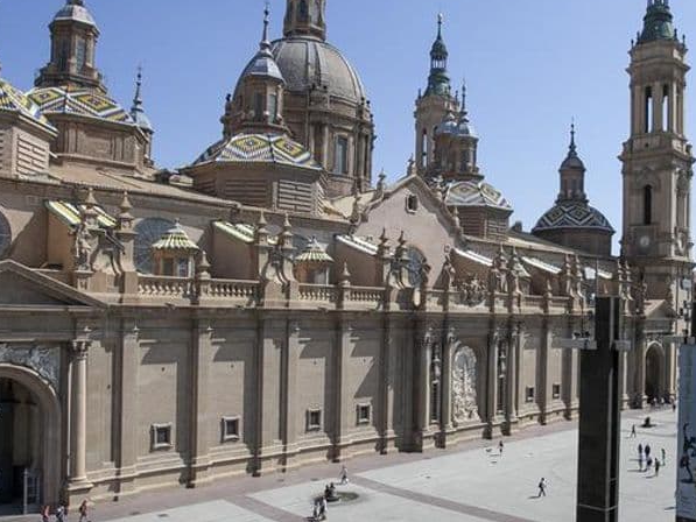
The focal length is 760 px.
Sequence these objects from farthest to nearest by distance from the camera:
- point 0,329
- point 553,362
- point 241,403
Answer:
point 553,362 → point 241,403 → point 0,329

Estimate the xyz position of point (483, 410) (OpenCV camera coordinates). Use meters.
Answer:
(8.79, 9.68, 47.69)

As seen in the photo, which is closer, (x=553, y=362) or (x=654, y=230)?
(x=553, y=362)

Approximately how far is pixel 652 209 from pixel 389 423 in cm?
4200

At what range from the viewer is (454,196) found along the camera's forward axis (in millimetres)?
64185

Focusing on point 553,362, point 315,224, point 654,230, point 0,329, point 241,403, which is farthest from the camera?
point 654,230

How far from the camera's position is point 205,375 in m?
35.3

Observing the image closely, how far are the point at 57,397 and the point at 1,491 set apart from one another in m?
4.83

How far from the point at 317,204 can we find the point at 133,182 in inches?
445

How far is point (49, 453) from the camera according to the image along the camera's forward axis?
30888 millimetres

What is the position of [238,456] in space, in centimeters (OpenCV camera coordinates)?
(-505, 928, 3645)

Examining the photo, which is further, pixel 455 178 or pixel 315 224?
pixel 455 178

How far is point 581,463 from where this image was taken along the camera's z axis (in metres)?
20.7

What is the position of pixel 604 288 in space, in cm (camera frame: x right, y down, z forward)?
(2209, 230, 6256)

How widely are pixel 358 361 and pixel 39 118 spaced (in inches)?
754

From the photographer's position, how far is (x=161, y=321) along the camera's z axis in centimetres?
3426

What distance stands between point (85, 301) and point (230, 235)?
34.3 ft

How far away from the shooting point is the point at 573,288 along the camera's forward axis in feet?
184

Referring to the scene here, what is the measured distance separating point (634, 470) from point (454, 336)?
13074mm

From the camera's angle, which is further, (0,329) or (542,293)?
(542,293)

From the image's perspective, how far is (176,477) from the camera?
113 feet

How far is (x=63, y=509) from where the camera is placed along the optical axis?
98.6 feet

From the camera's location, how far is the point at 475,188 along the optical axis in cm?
6464
